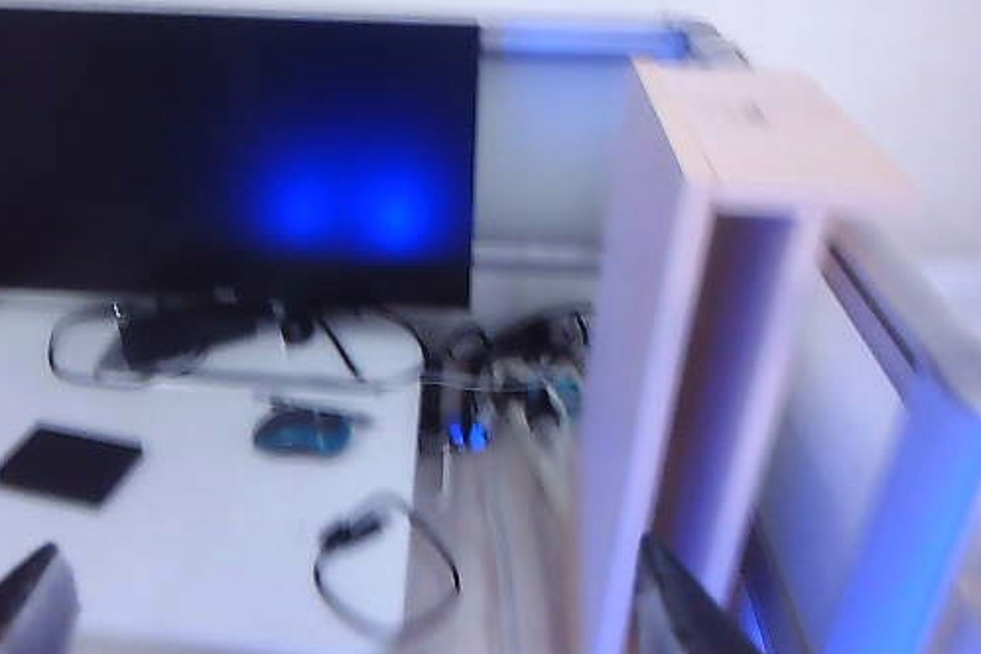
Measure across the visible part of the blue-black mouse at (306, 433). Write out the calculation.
True span ≈ 9.5 cm
Edge pixels: (255, 433), (351, 433)
Span in pixels = 351 - 255 = 96 px
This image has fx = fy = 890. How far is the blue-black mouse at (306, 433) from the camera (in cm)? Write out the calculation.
Depth = focal length · true span / span in pixels = 890 · 9.5 / 96 = 88.1 cm
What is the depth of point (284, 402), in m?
0.96
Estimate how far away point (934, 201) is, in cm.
108.0
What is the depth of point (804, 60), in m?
1.00
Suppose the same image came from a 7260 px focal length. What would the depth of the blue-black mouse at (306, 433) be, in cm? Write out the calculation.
Depth = focal length · true span / span in pixels = 7260 · 9.5 / 96 = 718.4 cm
